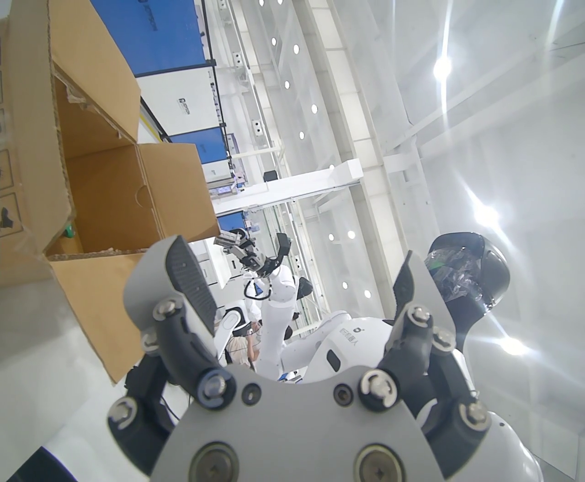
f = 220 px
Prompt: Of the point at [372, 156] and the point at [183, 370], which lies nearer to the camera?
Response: point at [183, 370]

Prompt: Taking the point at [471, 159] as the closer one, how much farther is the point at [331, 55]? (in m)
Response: 1.15

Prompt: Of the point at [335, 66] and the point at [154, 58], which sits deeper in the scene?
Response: point at [335, 66]

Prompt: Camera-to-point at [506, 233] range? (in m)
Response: 3.70

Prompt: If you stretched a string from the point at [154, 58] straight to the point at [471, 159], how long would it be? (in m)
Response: 5.01

